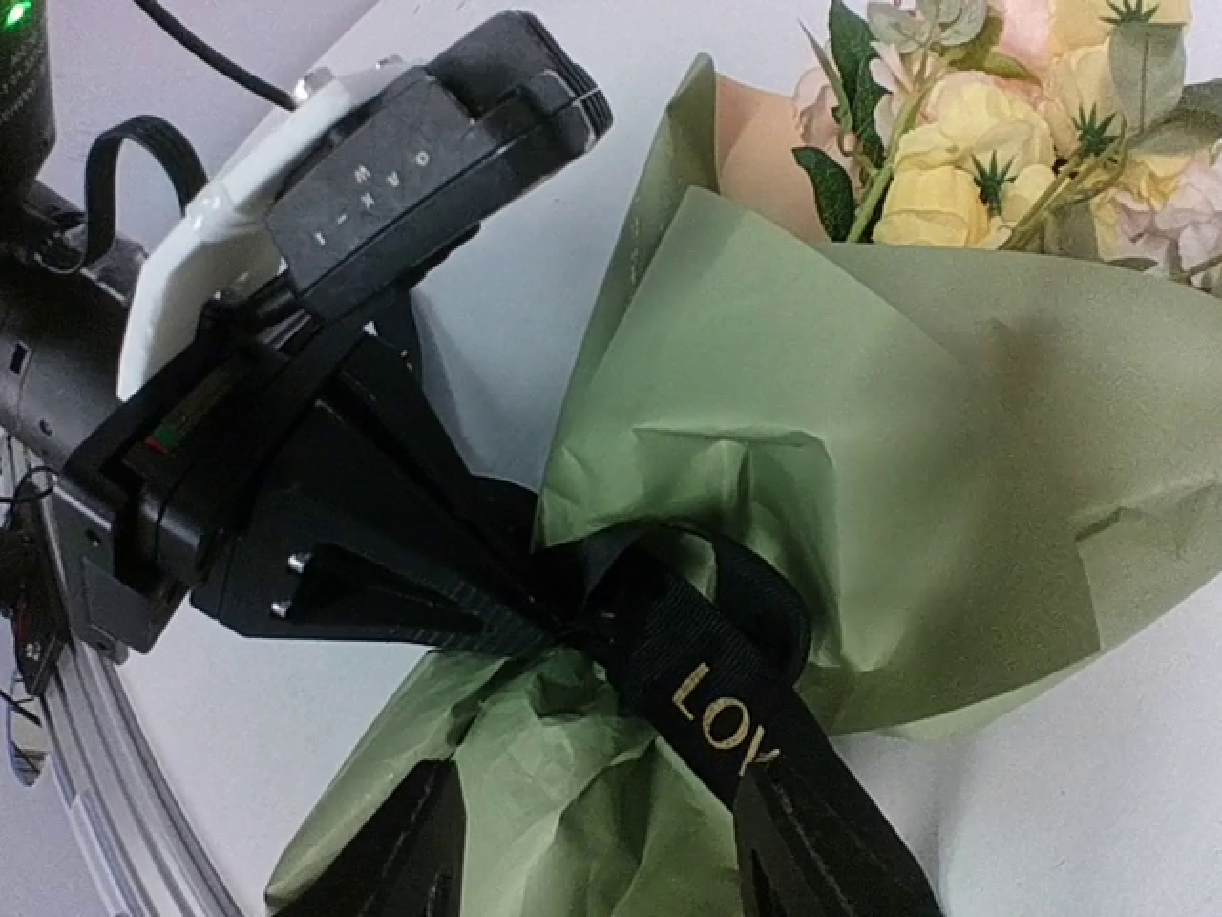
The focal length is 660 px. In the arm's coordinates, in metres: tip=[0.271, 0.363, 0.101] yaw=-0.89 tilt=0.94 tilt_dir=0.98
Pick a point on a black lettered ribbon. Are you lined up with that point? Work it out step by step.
Black lettered ribbon: at (726, 690)
Going straight down, the gripper lands at: (730, 760)
Offset right in the picture ≈ 0.014 m
Offset up in the picture ≈ 0.017 m
Picture right, in the arm's axes = (cos(yaw), sin(yaw)) = (cos(-0.89), sin(-0.89)) = (0.629, -0.777)
Picture up, in the arm's axes = (-sin(yaw), cos(yaw)) = (0.777, 0.629)
Move = offset right × picture right + offset up × picture up = 0.014 × (0.629, -0.777) + 0.017 × (0.777, 0.629) = (0.022, 0.000) m
Target = tip + move = (0.271, 0.363) + (0.022, 0.000) = (0.293, 0.363) m
Length of the move = √(0.022² + 0.000²) = 0.022 m
Lined up (within 0.02 m)? 0.022 ≥ 0.02, so no
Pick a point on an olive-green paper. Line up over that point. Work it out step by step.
Olive-green paper: at (898, 497)
Going straight down, the gripper lands at: (730, 760)
Offset right in the picture ≈ 0.049 m
Offset up in the picture ≈ 0.045 m
Picture right, in the arm's axes = (cos(yaw), sin(yaw)) = (cos(-0.89), sin(-0.89)) = (0.629, -0.777)
Picture up, in the arm's axes = (-sin(yaw), cos(yaw)) = (0.777, 0.629)
Move = offset right × picture right + offset up × picture up = 0.049 × (0.629, -0.777) + 0.045 × (0.777, 0.629) = (0.066, -0.010) m
Target = tip + move = (0.271, 0.363) + (0.066, -0.010) = (0.337, 0.353) m
Length of the move = √(0.066² + (-0.010)²) = 0.067 m
Lined up already (within 0.02 m)? 0.067 ≥ 0.02, so no
